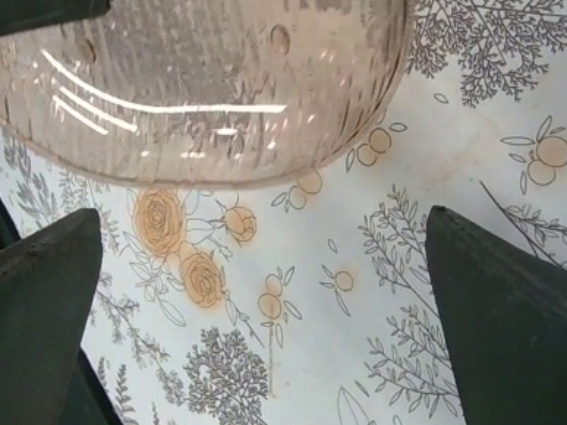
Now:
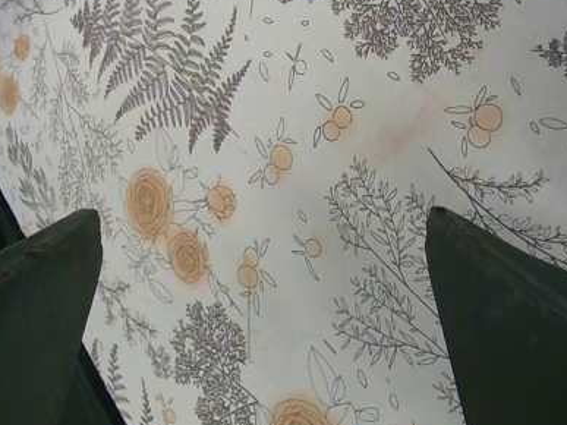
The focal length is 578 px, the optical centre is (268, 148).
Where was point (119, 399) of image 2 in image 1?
[128, 421]
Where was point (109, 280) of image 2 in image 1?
[116, 297]
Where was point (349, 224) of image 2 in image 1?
[386, 259]
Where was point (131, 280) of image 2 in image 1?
[140, 299]
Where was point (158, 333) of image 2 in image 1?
[170, 357]
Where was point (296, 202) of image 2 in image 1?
[326, 231]
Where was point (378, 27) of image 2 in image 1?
[424, 41]
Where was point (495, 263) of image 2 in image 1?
on the gripper
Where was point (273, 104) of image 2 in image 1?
hidden
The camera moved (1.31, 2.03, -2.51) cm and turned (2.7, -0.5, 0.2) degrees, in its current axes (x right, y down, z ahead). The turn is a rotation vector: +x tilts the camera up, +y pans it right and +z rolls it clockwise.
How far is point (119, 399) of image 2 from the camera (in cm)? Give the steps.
Same point in image 1: (128, 421)
Lens distortion: small
Corrected for the turn = (128, 421) rotated by (-2.7, 0.5, -0.2) degrees = (131, 455)
Shift in y = 455 - 399 = 56 px
Pixels from centre = 455 - 148 = 307 px
Depth = (focal length * move down - pixels from centre * move ahead) / shift = (578 * 2.03 - 307 * (-2.51)) / 56 = (1173.34 - (-770.57)) / 56 = 1943.91 / 56 = 34.7 cm
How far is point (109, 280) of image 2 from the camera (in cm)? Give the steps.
Same point in image 1: (116, 297)
Lens distortion: small
Corrected for the turn = (116, 297) rotated by (-2.7, 0.5, -0.2) degrees = (120, 327)
Shift in y = 327 - 280 = 47 px
Pixels from centre = 327 - 148 = 179 px
Depth = (focal length * move down - pixels from centre * move ahead) / shift = (578 * 2.03 - 179 * (-2.51)) / 47 = (1173.34 - (-449.29)) / 47 = 1622.63 / 47 = 34.5 cm
